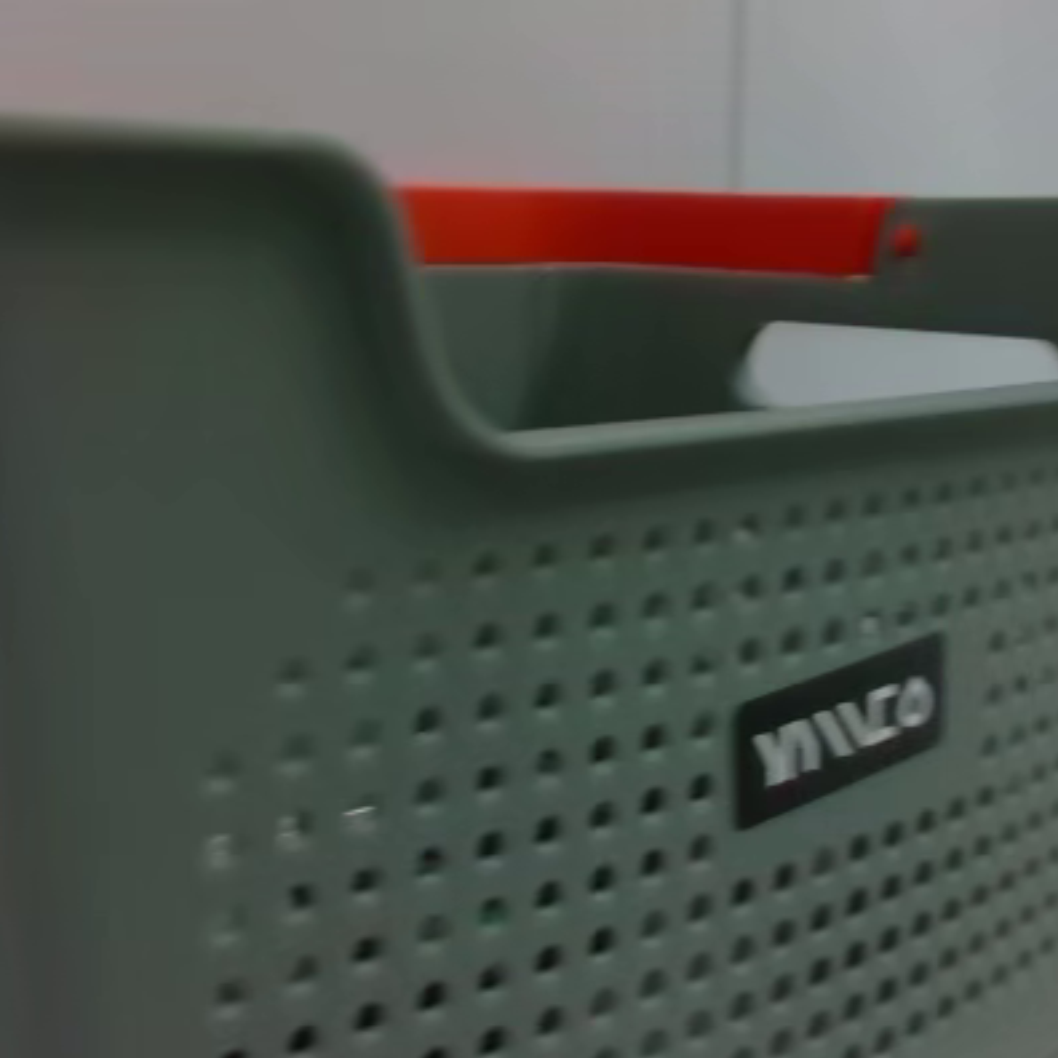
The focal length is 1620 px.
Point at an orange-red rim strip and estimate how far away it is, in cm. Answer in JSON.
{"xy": [650, 225], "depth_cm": 51.3}
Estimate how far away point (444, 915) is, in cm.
22.6
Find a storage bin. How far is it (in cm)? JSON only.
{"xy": [546, 885], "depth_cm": 23.7}
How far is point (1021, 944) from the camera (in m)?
0.337
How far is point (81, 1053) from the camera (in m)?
0.194
